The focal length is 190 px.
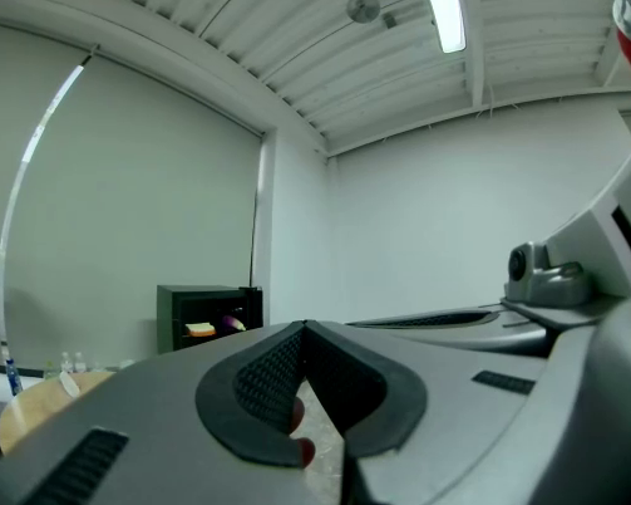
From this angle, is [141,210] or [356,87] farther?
[356,87]

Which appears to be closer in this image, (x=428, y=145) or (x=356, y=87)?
(x=356, y=87)

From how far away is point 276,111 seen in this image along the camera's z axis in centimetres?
164.2

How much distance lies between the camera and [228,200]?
148.6 centimetres

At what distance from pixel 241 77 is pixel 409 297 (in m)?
2.700

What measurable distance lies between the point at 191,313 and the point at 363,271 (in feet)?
5.801

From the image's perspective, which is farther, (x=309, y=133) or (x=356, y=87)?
(x=309, y=133)

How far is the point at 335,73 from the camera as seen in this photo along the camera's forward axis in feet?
4.447

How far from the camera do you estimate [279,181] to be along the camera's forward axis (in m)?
1.696

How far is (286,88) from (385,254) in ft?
6.804

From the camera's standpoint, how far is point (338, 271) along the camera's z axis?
7.618 feet

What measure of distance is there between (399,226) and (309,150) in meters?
1.440

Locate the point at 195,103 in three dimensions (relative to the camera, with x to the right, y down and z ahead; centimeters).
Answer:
(-103.6, -127.4, 115.4)

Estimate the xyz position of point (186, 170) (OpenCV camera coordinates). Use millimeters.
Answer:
(-974, -605, 1158)

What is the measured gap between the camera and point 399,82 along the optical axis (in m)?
1.385

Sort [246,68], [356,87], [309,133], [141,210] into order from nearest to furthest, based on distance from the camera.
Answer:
[141,210] → [246,68] → [356,87] → [309,133]

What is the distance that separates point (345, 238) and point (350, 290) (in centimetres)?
63.3

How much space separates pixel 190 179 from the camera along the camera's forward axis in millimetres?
1187

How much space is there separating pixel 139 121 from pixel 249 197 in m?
1.112

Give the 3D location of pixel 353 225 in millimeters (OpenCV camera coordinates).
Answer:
(459, -323, 2273)

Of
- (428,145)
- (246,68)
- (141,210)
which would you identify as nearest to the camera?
(141,210)

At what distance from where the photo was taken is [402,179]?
1.964 m

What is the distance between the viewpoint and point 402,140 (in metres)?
1.964
